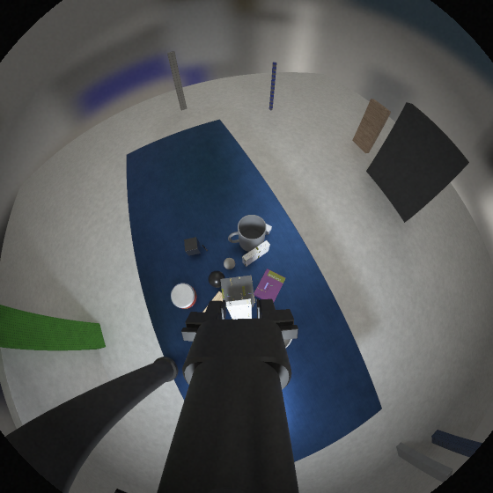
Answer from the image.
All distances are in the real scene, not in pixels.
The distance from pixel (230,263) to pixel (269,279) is 140 mm.
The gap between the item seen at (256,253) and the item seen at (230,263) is 26 mm.
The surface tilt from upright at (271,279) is 90 deg.
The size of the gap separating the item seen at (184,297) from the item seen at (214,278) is 57 mm.
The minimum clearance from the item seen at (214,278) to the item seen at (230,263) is 22 mm.
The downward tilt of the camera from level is 68 deg.
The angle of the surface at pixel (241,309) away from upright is 12 deg.
